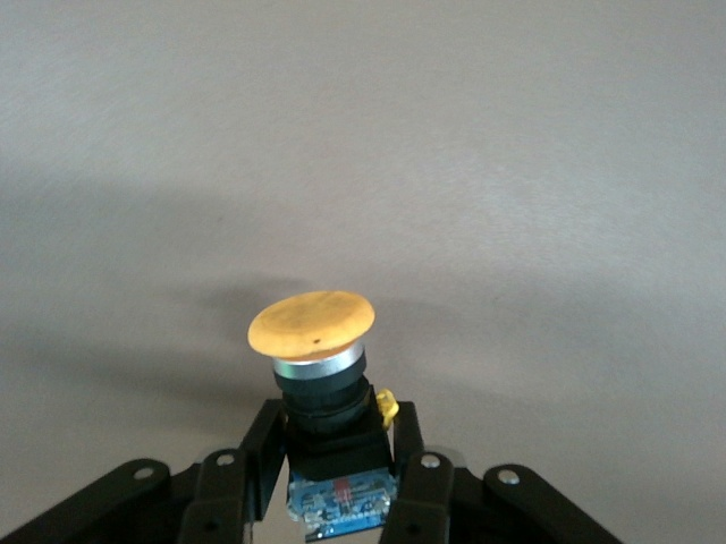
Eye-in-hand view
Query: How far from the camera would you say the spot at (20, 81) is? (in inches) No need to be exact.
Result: 7 inches
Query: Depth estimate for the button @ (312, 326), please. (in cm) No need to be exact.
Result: 13 centimeters
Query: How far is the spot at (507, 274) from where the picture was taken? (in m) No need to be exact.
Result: 0.20 meters
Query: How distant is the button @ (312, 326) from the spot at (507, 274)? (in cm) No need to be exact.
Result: 11 centimeters
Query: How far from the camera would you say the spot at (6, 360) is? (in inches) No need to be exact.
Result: 7 inches
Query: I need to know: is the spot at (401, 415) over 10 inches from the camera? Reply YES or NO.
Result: NO
